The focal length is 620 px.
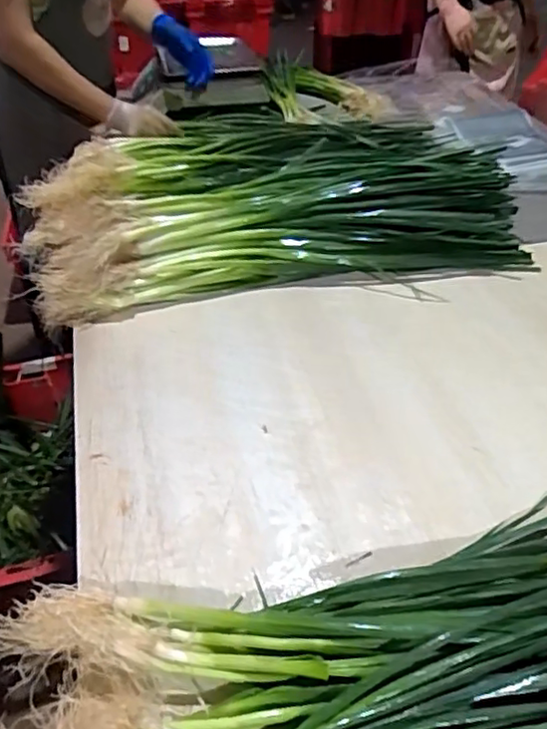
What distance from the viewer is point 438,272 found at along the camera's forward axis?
0.945 m

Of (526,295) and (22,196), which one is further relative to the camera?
(22,196)

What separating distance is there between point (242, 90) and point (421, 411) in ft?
3.681

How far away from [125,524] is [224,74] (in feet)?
4.287

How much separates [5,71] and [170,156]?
490mm

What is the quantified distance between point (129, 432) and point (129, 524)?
12.3 centimetres

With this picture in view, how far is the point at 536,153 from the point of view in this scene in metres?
1.247

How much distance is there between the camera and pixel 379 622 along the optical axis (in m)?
0.495

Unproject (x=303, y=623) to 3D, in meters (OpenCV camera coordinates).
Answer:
(0.025, 0.213, 0.499)

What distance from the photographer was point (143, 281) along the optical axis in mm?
888

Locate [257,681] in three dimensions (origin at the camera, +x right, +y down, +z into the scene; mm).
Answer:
(-13, 249, 477)

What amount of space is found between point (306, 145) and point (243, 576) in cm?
82.8

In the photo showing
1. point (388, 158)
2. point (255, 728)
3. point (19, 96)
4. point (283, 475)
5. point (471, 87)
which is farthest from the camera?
point (471, 87)

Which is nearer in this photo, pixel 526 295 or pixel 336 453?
pixel 336 453

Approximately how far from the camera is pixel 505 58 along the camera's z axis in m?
2.065

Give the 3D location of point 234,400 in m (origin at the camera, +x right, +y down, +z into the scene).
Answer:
(-0.047, 0.044, 0.745)

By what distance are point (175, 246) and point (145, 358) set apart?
0.628 feet

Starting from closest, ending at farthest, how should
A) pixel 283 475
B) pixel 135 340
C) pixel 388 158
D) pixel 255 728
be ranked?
pixel 255 728
pixel 283 475
pixel 135 340
pixel 388 158

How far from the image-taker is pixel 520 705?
446 mm

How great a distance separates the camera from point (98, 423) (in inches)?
28.38

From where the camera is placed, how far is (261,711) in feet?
1.500

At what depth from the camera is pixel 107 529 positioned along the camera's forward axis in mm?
611

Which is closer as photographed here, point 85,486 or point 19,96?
point 85,486
